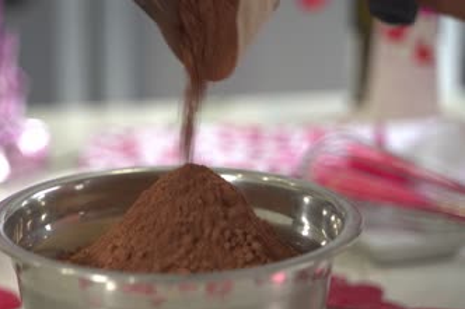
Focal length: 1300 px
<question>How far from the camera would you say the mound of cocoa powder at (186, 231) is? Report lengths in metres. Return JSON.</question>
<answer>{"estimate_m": 0.774}</answer>
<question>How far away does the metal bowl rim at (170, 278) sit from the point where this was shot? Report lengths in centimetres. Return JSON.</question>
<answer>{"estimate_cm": 70.4}</answer>
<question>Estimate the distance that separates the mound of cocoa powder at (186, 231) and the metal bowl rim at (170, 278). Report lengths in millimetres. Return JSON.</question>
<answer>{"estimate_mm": 75}</answer>
